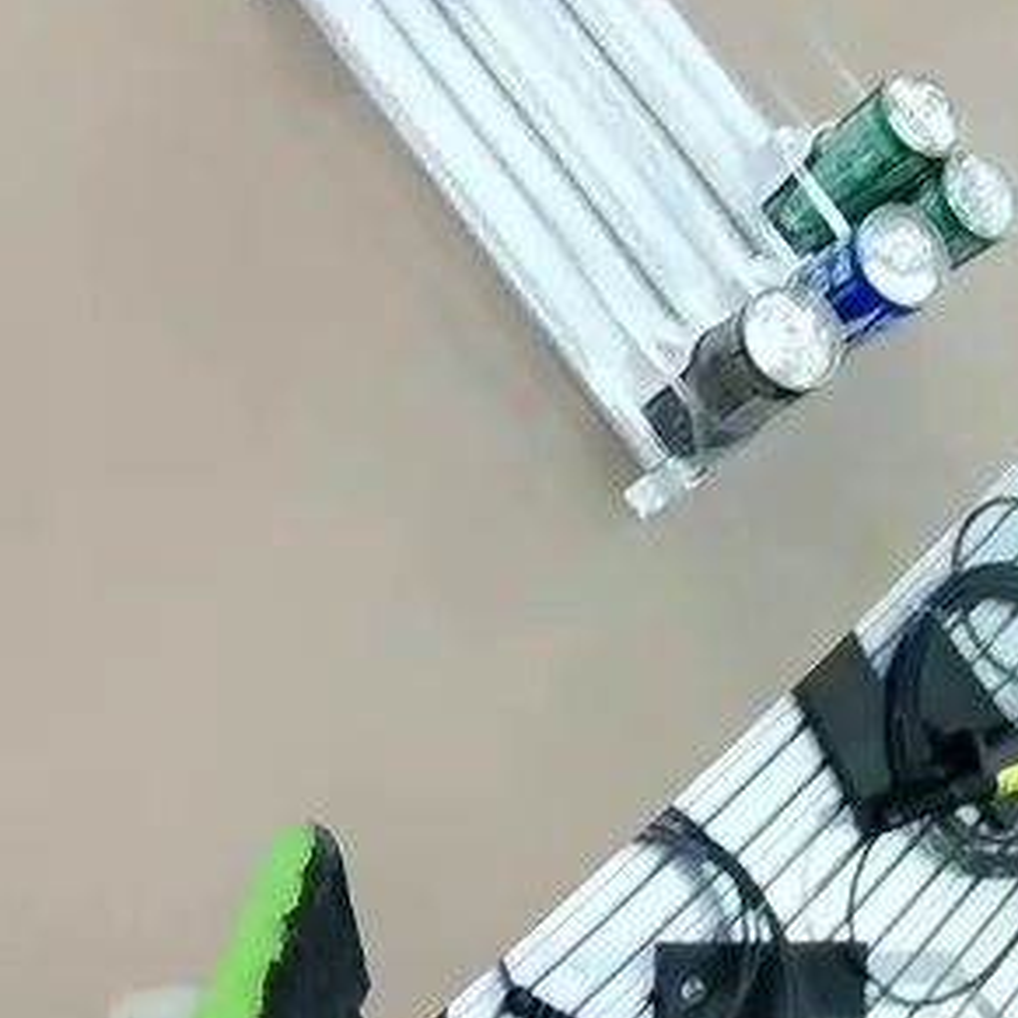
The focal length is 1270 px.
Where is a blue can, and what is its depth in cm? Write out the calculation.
Location: (883, 267)
Opposite edges: (833, 308), (936, 230)
Apparent size = √((936 - 833)² + (308 - 230)²) = 129 px
Physical size ≈ 6.5 cm
Distance from the camera = focal length · physical size / apparent size = 1270 · 6.5 / 129 = 64.0 cm
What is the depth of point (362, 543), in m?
0.59
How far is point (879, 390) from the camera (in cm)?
74.7
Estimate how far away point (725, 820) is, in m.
0.79
